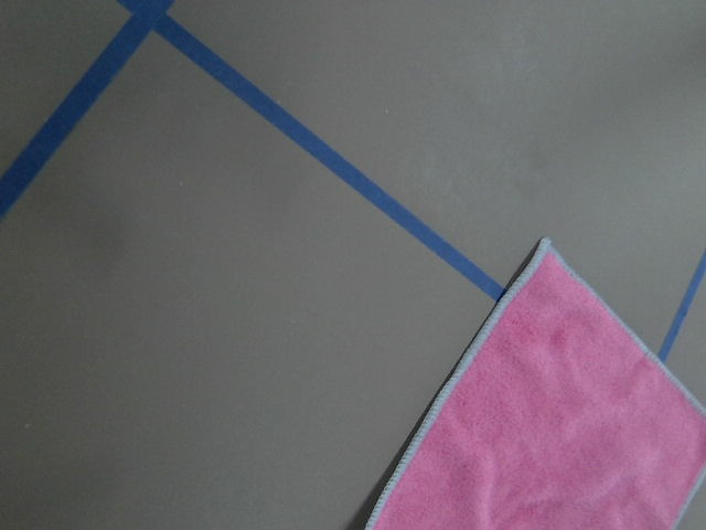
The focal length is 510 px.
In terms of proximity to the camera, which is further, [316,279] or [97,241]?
[316,279]

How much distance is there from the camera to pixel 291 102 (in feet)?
0.87

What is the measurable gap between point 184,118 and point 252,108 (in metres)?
0.03

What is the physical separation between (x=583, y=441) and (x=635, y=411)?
0.174 ft

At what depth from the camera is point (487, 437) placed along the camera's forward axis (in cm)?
32.5

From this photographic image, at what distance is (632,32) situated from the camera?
13.99 inches

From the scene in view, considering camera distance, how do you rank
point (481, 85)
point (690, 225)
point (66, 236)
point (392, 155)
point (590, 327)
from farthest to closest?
point (690, 225), point (590, 327), point (481, 85), point (392, 155), point (66, 236)

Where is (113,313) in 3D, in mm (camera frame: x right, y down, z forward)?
(-112, 21, 238)

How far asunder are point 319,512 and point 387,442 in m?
0.05

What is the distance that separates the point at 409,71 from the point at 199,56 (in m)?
0.12

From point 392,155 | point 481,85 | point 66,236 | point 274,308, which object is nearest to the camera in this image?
point 66,236

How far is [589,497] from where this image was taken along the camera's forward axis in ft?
1.18

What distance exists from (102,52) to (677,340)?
16.64 inches

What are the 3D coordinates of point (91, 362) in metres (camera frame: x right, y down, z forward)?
(-0.121, 0.044, 0.235)

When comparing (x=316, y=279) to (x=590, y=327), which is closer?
(x=316, y=279)

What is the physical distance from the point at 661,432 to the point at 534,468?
0.12 metres

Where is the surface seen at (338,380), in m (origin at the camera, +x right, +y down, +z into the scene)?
(-0.008, 0.063, 0.284)

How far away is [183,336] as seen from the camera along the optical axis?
251 millimetres

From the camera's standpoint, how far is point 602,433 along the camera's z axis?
0.36 m

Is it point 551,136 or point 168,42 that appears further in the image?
point 551,136

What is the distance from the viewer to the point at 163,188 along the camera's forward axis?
0.24m

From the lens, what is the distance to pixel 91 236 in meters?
0.23

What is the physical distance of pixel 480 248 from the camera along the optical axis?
1.036 feet
